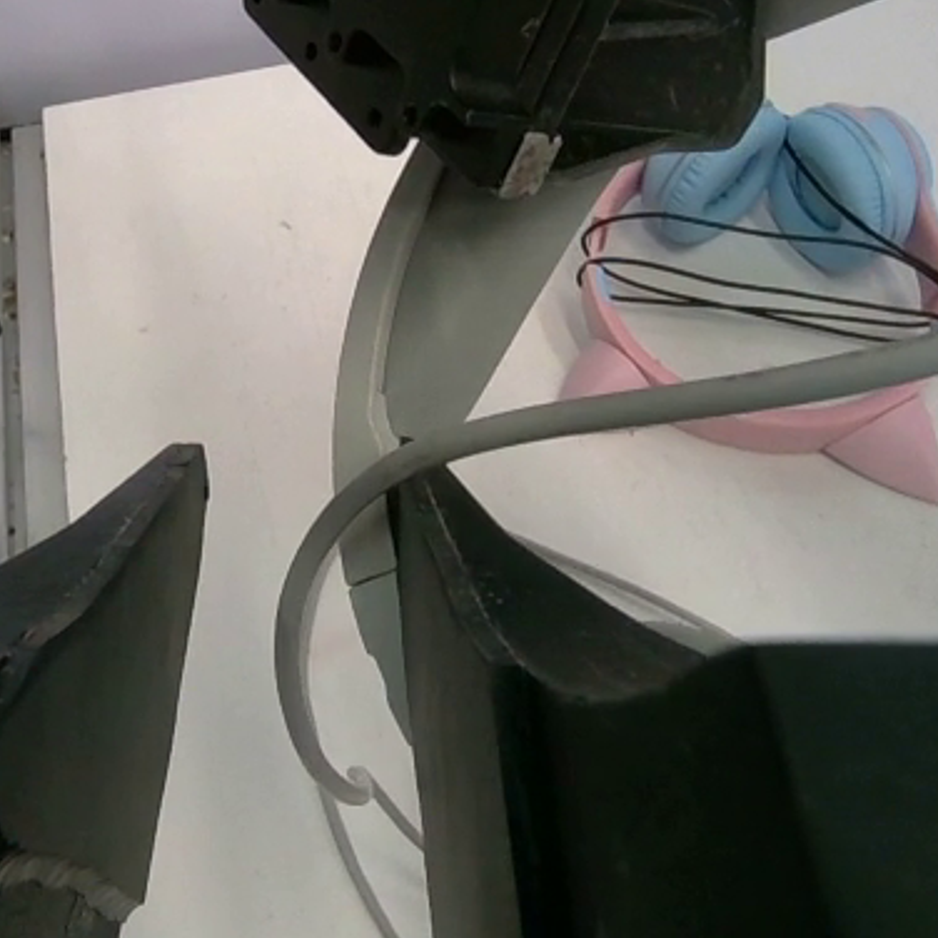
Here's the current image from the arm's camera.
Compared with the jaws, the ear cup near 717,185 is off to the right.
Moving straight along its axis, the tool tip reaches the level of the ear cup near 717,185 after 29.7 cm.
